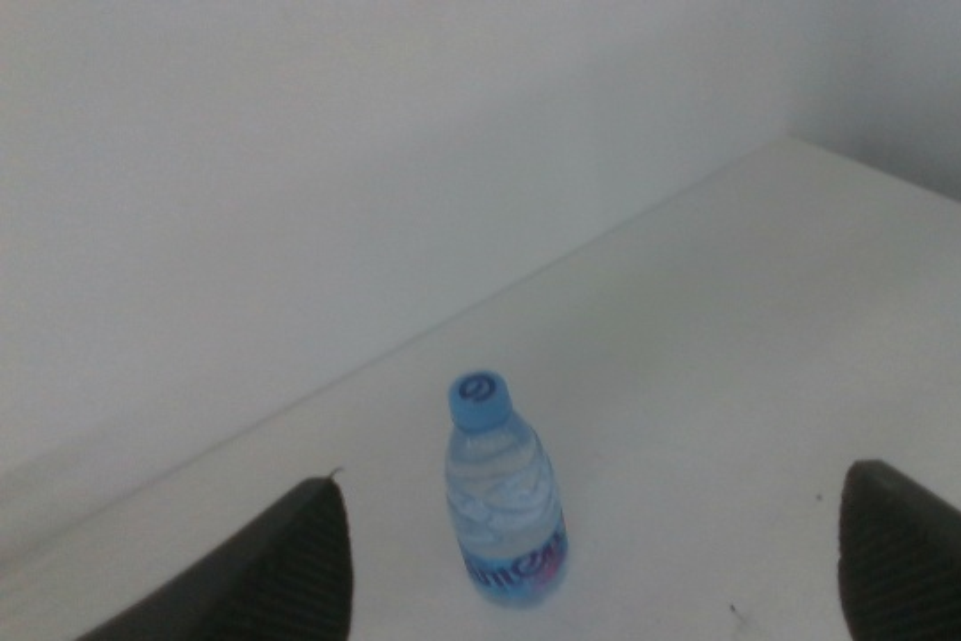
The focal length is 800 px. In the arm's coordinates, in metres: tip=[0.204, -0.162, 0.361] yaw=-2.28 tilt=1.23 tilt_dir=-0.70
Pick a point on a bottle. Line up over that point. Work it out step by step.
Bottle: at (508, 522)
Spot straight below the gripper: below the image
Offset right in the image ~ -0.055 m
Offset up in the image ~ 0.198 m
Image right, in the arm's axes = (cos(yaw), sin(yaw)) = (cos(-2.28), sin(-2.28)) = (-0.651, -0.759)
Image up, in the arm's axes = (-sin(yaw), cos(yaw)) = (0.759, -0.651)
Move = offset right * image right + offset up * image up = -0.055 * (-0.651, -0.759) + 0.198 * (0.759, -0.651) = (0.186, -0.087) m
New position = tip + move = (0.204, -0.162) + (0.186, -0.087) = (0.390, -0.249) m
Length of the move = sqrt(0.186**2 + (-0.087)**2) = 0.205 m
Already lined up (within 0.02 m)? 0.205 >= 0.02, so no
